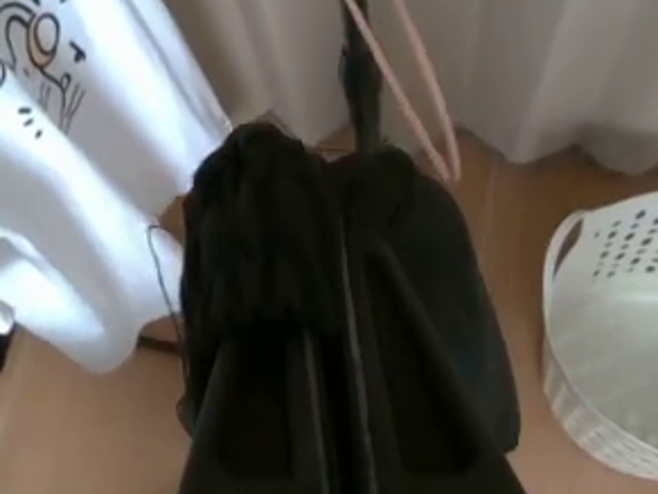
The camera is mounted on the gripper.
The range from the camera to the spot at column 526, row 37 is 111 centimetres.
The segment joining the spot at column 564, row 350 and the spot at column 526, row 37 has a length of 52 centimetres.
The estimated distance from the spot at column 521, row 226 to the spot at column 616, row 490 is 48 centimetres.
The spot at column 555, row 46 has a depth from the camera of 108 centimetres.
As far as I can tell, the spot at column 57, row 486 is 127 centimetres from the camera.
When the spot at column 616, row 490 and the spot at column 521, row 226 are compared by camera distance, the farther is the spot at column 521, row 226.
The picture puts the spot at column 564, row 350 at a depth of 128 centimetres.
